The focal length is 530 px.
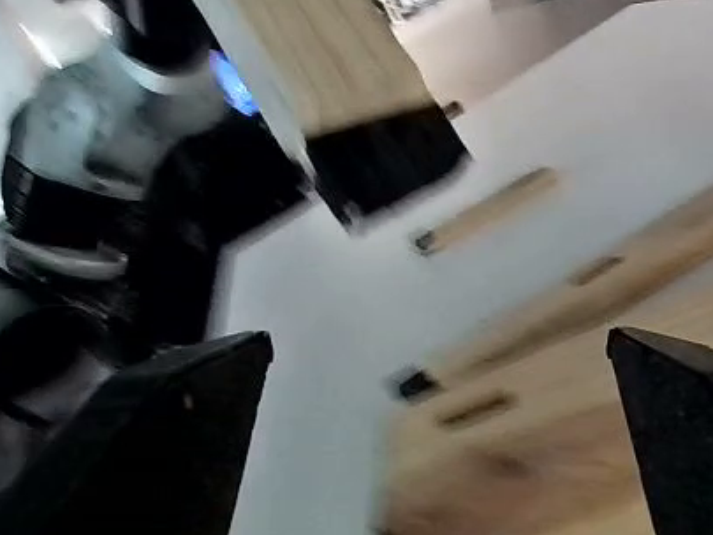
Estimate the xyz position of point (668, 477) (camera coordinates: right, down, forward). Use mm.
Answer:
(46, 31, 72)

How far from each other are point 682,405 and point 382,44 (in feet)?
0.338

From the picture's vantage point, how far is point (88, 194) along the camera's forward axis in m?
0.309

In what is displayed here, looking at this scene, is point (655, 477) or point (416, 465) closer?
point (655, 477)

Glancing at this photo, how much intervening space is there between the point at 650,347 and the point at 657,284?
0.225 metres

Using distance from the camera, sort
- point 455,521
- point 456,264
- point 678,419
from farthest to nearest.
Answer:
point 456,264, point 455,521, point 678,419

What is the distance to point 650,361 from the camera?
7.9 centimetres

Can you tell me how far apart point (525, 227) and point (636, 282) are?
147 mm

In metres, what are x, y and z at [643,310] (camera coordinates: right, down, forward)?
(0.151, 0.022, 0.267)

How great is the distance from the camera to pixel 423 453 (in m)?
0.240

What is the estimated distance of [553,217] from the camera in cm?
40.3

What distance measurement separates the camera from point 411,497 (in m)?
0.222

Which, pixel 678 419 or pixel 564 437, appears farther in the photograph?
pixel 564 437

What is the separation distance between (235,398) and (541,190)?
16.28 inches

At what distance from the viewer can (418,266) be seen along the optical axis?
1.535 ft

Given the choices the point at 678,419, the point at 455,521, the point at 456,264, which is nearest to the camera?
the point at 678,419

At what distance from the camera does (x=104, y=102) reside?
0.938ft

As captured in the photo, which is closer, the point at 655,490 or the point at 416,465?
the point at 655,490

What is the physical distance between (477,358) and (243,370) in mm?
215

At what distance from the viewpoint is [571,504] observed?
0.581 feet

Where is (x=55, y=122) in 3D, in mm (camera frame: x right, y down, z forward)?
(-150, -72, 297)

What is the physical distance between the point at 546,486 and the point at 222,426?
0.153 meters

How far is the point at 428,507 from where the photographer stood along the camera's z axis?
212mm
